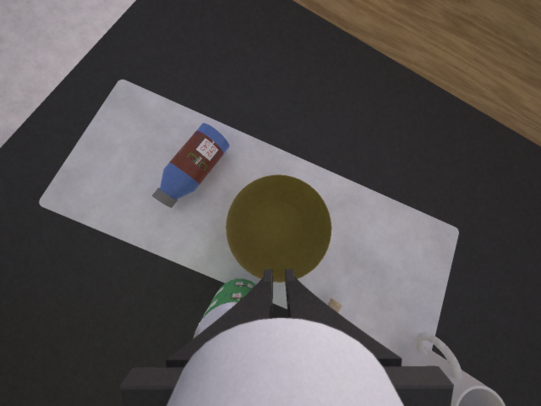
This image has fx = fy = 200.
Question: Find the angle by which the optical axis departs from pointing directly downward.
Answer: 10°

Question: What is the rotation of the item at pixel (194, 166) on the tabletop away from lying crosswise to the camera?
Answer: 56°

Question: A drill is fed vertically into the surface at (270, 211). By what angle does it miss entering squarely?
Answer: 0°

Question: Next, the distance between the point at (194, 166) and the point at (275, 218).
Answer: 13.9cm

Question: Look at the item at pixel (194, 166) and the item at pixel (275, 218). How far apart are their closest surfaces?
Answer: 6.3cm

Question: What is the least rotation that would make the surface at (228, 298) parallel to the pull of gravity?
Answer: 0°

